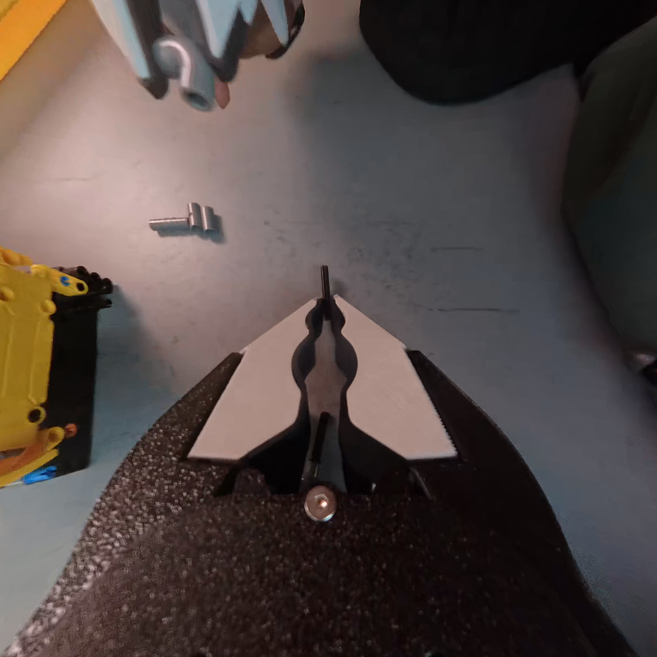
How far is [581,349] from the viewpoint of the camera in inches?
5.82

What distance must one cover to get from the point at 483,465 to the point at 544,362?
0.118 meters

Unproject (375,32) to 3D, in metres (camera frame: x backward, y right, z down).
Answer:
(-0.186, 0.032, -0.200)

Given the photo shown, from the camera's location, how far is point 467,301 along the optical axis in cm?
15.6

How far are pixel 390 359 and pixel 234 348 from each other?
0.098 metres

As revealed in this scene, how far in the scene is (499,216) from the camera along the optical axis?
0.166 metres

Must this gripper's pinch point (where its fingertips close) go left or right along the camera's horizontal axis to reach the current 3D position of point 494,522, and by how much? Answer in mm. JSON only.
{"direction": "right", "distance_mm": 32}

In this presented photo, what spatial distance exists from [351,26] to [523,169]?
16.3 centimetres

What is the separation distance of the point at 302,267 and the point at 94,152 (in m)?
0.171

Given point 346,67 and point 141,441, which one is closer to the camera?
point 141,441

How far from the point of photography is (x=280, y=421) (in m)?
0.072

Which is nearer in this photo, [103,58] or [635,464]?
[635,464]

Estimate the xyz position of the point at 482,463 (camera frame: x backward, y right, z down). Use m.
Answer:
(-0.063, 0.035, 0.031)

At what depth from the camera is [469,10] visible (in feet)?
0.562

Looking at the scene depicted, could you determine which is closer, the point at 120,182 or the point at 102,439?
the point at 102,439

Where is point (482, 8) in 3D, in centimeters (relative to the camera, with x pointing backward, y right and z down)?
(-17.1, 9.5, -19.8)

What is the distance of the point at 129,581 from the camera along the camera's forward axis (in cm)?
4.3

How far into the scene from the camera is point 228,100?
0.120 metres

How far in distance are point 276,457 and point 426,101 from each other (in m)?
0.231

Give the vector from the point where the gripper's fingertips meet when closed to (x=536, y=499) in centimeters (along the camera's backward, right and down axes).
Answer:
(9.6, 4.3, 5.0)

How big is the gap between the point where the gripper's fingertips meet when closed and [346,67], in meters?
0.175

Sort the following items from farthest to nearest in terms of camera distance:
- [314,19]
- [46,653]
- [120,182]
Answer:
1. [314,19]
2. [120,182]
3. [46,653]

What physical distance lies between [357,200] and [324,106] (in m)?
0.076

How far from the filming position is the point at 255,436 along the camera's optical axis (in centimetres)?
6.8

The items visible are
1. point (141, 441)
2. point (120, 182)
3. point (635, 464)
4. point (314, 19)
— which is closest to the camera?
point (141, 441)

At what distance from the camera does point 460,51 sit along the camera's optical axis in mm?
168

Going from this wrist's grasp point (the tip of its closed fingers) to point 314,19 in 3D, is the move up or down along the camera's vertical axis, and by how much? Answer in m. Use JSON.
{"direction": "up", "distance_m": 0.215}
